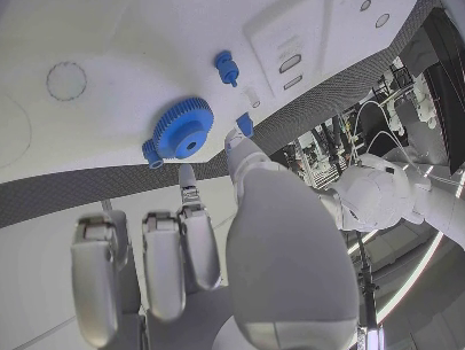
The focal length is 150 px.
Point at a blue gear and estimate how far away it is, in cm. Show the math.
Pixel: (182, 131)
Edges: (155, 143), (212, 115)
Apparent size = √((212 − 155)² + (143 − 115)²) = 64 px
Actual size ≈ 5.9 cm
Distance = focal length × actual size / apparent size = 150 × 5.9 / 64 = 13.8 cm
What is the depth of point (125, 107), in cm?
9.3
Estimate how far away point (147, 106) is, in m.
0.106
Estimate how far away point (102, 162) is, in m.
0.132
